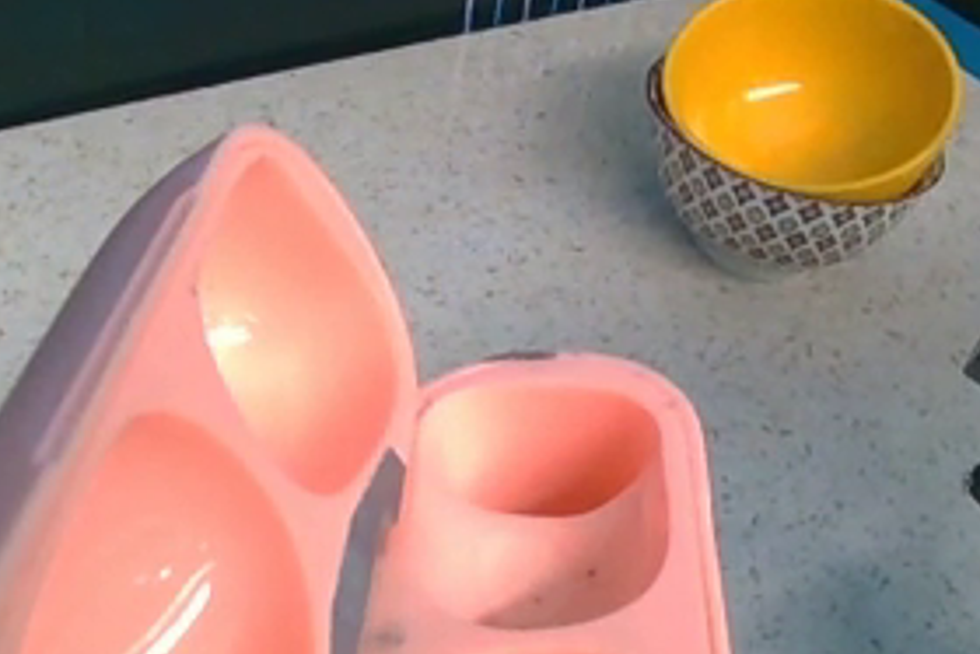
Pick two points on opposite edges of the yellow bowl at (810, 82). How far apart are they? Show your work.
Physical span: about 11.0 cm
Edges: (672, 49), (954, 119)
Span in pixels = sqrt((954 - 672)^2 + (119 - 49)^2) = 291 px
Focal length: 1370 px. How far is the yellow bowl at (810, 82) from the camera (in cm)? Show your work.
Depth = focal length * physical span / span in pixels = 1370 * 11.0 / 291 = 51.8 cm
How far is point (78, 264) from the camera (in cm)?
48.9
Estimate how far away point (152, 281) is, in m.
0.066
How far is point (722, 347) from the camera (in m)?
0.515
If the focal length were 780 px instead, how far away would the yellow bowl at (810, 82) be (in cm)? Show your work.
Depth = focal length * physical span / span in pixels = 780 * 11.0 / 291 = 29.5 cm
